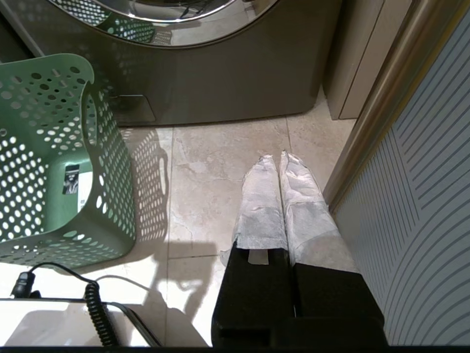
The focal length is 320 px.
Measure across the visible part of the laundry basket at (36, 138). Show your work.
True span ≈ 40.4 cm
Endpoints: (36, 58), (36, 263)
Apparent span = 263 − 58 = 205 px
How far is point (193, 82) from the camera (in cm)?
76.3
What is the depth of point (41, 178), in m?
0.804
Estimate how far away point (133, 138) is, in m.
0.910
